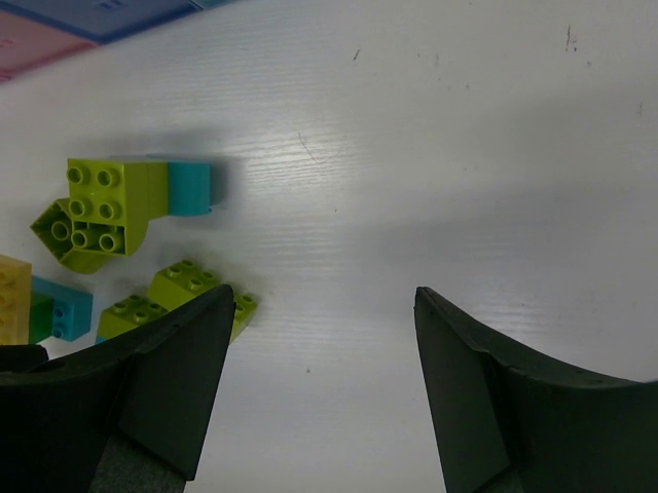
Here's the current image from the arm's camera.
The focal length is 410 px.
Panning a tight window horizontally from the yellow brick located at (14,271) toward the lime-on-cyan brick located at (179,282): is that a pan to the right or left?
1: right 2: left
1
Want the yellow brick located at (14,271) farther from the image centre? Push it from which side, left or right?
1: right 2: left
1
